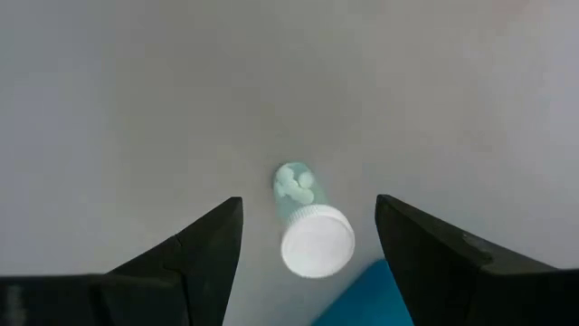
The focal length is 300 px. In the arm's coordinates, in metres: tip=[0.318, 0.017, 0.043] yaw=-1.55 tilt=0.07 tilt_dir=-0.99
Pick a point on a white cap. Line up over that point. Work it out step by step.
White cap: at (318, 241)
Going straight down, the gripper lands at: (315, 211)
Error right in the picture ~ 0.000 m
Error up in the picture ~ -0.005 m
Picture right, in the arm's axes = (cos(yaw), sin(yaw)) = (cos(-1.55), sin(-1.55)) = (0.021, -1.000)
Picture up, in the arm's axes = (-sin(yaw), cos(yaw)) = (1.000, 0.021)
Move = error right * picture right + error up * picture up = 0.000 * (0.021, -1.000) + (-0.005) * (1.000, 0.021) = (-0.005, 0.000) m
Goal = tip + move = (0.318, 0.017) + (-0.005, 0.000) = (0.313, 0.017) m
Length of the move = sqrt((-0.005)**2 + 0.000**2) = 0.005 m
Lined up to begin with (within 0.02 m)? 0.005 < 0.02, so yes
